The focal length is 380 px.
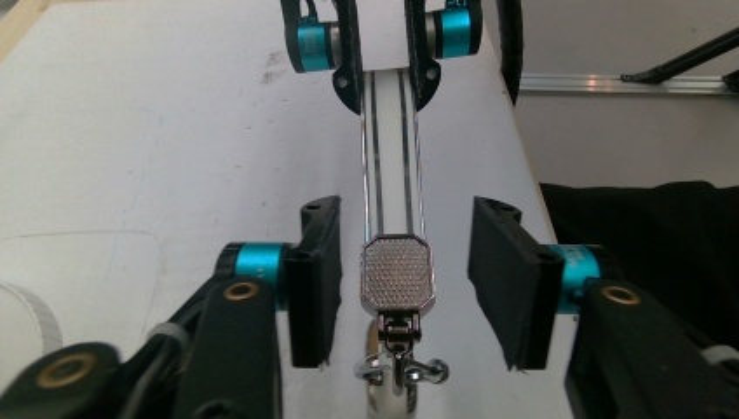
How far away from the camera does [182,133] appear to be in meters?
0.321

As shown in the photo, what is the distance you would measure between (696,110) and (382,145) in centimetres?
135.7

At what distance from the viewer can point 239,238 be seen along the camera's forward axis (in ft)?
0.865

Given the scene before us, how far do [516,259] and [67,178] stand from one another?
35.2 cm

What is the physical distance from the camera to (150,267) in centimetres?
25.4

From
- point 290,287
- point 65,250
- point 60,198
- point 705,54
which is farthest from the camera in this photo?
point 705,54

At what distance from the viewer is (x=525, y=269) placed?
0.077 meters

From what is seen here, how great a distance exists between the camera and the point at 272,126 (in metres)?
0.321

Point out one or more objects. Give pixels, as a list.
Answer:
- clasp [398,367]

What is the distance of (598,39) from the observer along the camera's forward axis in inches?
48.97

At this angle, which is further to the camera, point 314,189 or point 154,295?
point 314,189

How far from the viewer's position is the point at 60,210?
28.4cm

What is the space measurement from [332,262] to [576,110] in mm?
1219

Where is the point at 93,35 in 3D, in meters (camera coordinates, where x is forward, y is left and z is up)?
(0.408, 0.301, 0.189)

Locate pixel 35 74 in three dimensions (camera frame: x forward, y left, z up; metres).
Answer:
(0.375, 0.333, 0.135)

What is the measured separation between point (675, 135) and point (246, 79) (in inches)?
46.41

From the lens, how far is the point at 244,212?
0.903 ft
